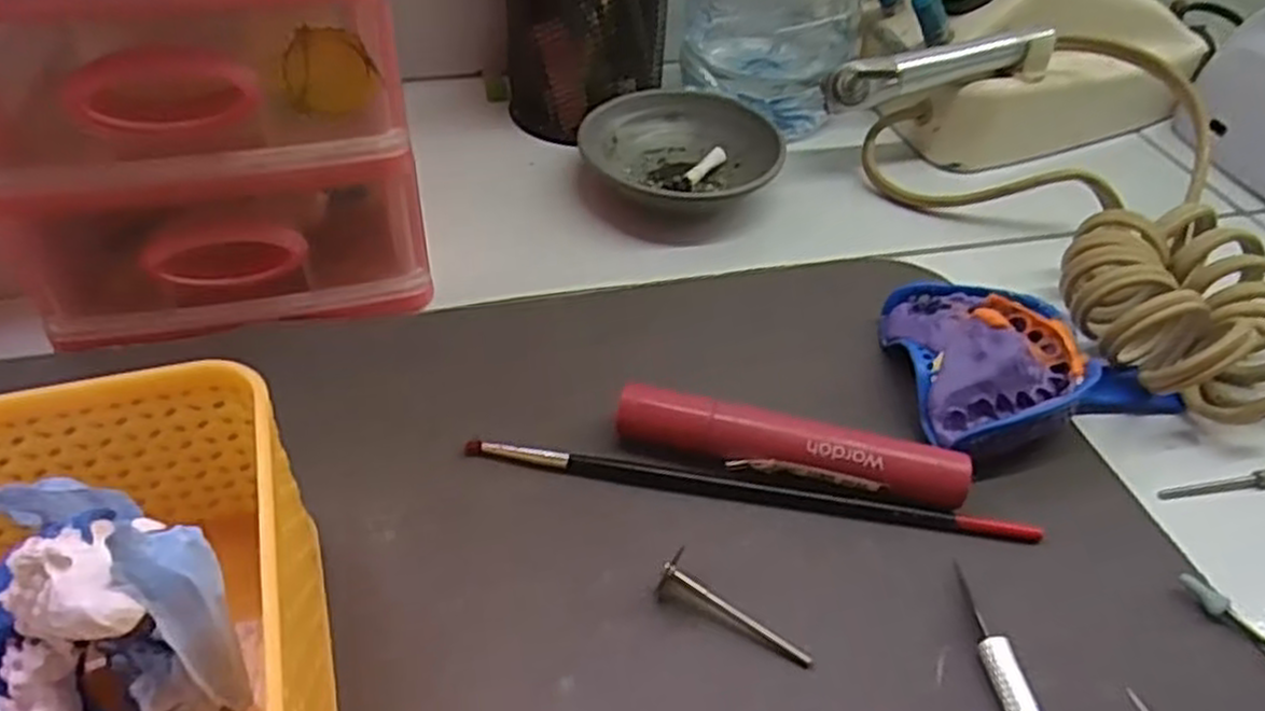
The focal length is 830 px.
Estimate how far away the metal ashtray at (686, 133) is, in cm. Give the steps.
Edges: (577, 145), (785, 157)
True span parallel to the image plane ≈ 9.5 cm
Span in the image = sqrt((785 - 577)^2 + (157 - 145)^2) = 208 px
Distance from the camera = focal length * true span / span in the image = 830 * 9.5 / 208 = 37.9 cm
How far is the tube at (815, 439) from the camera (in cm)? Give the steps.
Edges: (617, 405), (971, 485)
True span parallel to the image plane ≈ 11.1 cm
Span in the image = sqrt((971 - 617)^2 + (485 - 405)^2) = 363 px
Distance from the camera = focal length * true span / span in the image = 830 * 11.1 / 363 = 25.4 cm
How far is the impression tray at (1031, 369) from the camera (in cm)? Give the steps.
Edges: (882, 308), (1182, 410)
True span parallel to the image plane ≈ 11.0 cm
Span in the image = sqrt((1182 - 882)^2 + (410 - 308)^2) = 317 px
Distance from the camera = focal length * true span / span in the image = 830 * 11.0 / 317 = 28.8 cm
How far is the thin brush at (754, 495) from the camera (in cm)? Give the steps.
Edges: (464, 445), (1044, 537)
True span parallel to the image plane ≈ 17.8 cm
Span in the image = sqrt((1044 - 464)^2 + (537 - 445)^2) = 587 px
Distance from the camera = focal length * true span / span in the image = 830 * 17.8 / 587 = 25.2 cm
